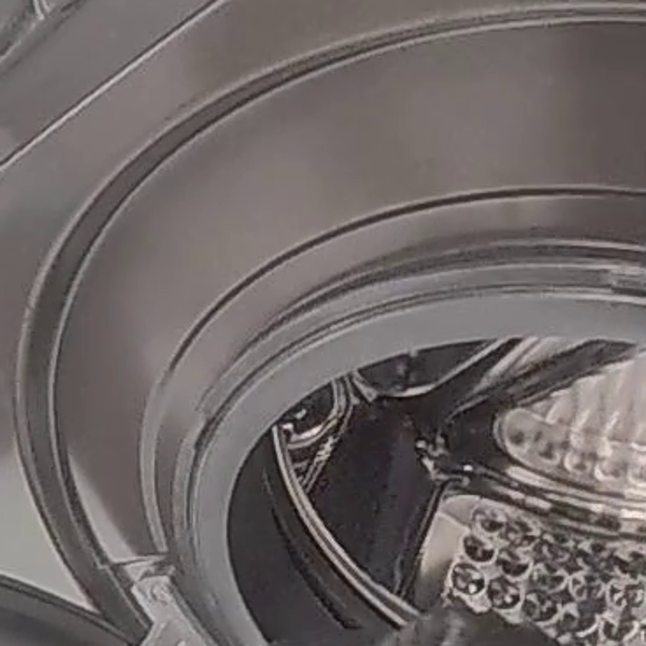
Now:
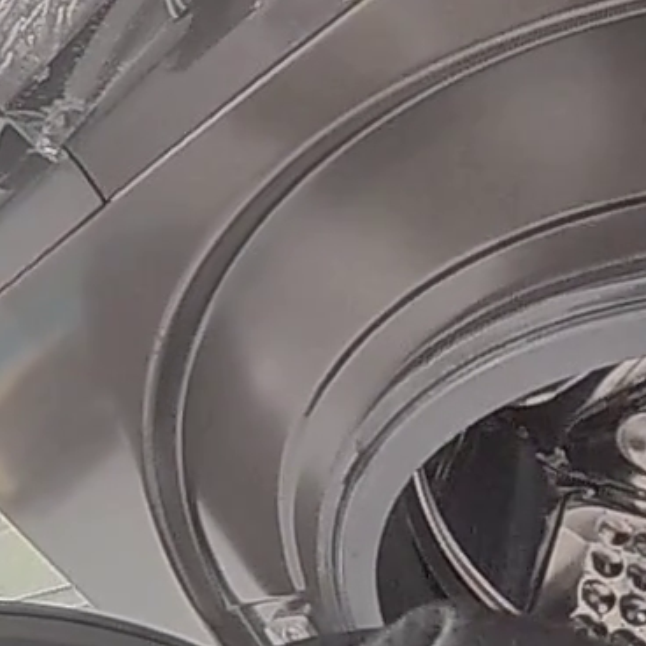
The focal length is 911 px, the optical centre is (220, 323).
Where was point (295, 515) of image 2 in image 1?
[155, 477]
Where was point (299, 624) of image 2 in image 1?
[163, 585]
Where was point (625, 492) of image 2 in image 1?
[500, 482]
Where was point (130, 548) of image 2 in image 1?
[8, 507]
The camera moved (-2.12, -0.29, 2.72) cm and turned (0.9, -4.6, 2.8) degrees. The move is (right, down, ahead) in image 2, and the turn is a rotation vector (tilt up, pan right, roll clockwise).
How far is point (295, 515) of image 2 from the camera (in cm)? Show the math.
Match in image 1: (155, 477)
Lens distortion: small
Corrected for the turn = (155, 477) rotated by (-0.9, 4.6, -2.8) degrees = (236, 493)
Shift in x = 236 − 295 = -59 px
Pixels from centre = 236 − 220 = 16 px
Depth = (focal length × move right − pixels from centre × move ahead) ÷ shift = (911 × (-2.12) − 16 × 2.72) ÷ (-59) = (-1931.32 − 43.52) ÷ (-59) = -1974.84 ÷ (-59) = 33.5 cm
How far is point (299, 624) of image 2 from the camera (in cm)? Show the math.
Match in image 1: (163, 585)
Lens distortion: too large to triangulate
Estimated depth ≈ 37.0 cm
